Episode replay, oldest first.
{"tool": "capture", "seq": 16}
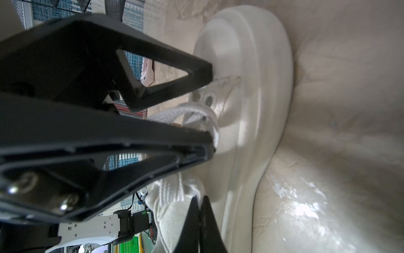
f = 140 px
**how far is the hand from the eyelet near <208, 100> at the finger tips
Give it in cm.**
6.7 cm.

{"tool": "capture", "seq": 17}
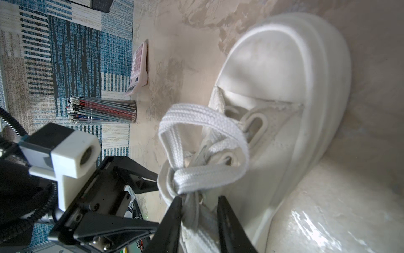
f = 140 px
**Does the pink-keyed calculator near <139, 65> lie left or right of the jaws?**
Left.

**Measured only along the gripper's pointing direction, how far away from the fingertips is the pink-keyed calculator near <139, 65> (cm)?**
37.0 cm.

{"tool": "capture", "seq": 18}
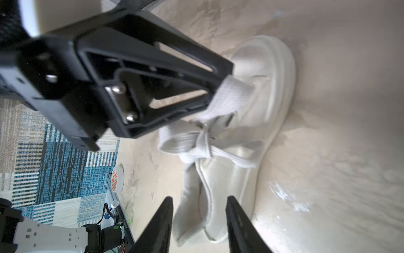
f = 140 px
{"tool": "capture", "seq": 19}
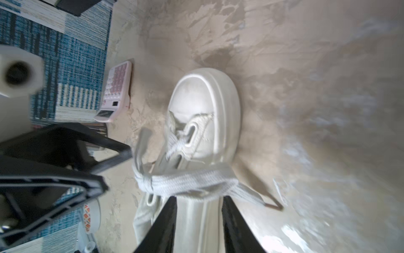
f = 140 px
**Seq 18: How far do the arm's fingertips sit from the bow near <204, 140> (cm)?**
6.0 cm.

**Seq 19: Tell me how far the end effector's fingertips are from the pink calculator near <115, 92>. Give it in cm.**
34.8 cm.

